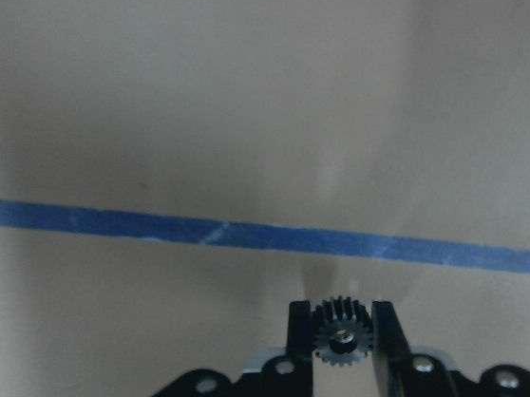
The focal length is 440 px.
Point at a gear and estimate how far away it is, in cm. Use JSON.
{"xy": [343, 323], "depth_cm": 15.0}
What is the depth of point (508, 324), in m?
0.18
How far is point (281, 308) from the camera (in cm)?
16.8
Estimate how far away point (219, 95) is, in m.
0.14
